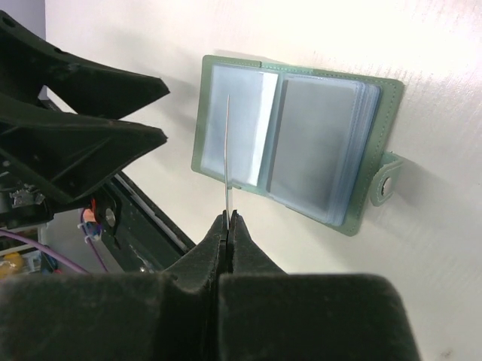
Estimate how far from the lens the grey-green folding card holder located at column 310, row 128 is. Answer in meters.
0.201 meters
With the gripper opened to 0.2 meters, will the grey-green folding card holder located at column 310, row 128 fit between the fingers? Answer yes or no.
yes
